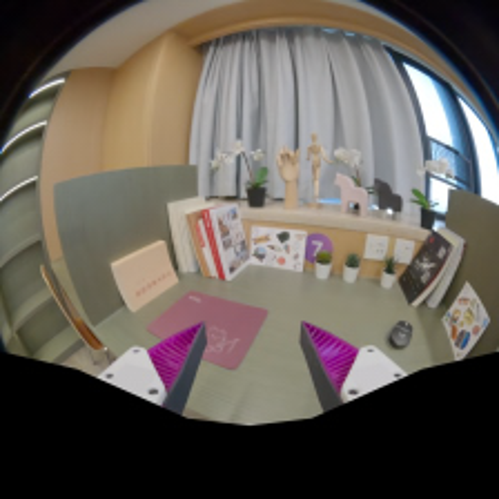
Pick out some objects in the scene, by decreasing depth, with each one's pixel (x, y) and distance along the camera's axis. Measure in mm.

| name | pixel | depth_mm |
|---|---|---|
| white orchid plant | [259, 177] | 770 |
| book | [270, 246] | 736 |
| wooden mannequin figure | [315, 150] | 708 |
| book | [186, 259] | 696 |
| wooden mannequin figure | [288, 161] | 672 |
| book | [230, 250] | 667 |
| white orchid plant | [348, 157] | 652 |
| pink horse figurine | [350, 192] | 641 |
| small potted plant | [324, 259] | 639 |
| book | [194, 214] | 634 |
| small potted plant | [350, 268] | 593 |
| small potted plant | [388, 275] | 532 |
| black computer mouse | [399, 335] | 319 |

